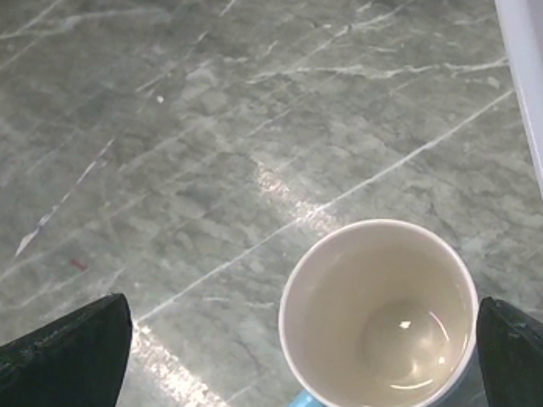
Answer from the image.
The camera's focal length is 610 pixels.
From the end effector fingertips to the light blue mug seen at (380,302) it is 18.2 centimeters.
